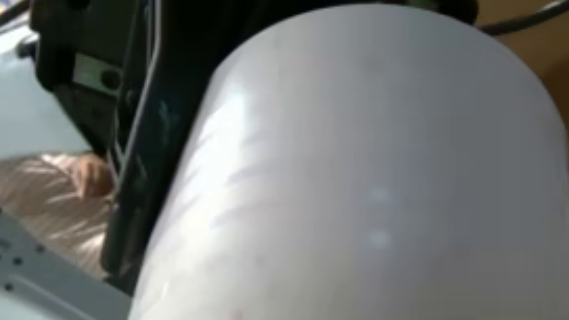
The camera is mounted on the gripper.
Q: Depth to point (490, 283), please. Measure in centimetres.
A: Somewhere near 7.4 cm.
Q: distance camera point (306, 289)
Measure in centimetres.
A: Its depth is about 7.2 cm.
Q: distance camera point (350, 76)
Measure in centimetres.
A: The camera is 9.5 cm from point (350, 76).
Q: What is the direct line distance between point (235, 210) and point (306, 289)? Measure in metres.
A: Roughly 0.017 m in a straight line.
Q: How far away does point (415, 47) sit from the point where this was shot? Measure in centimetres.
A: Maybe 9.9 cm.
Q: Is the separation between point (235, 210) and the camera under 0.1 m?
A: yes
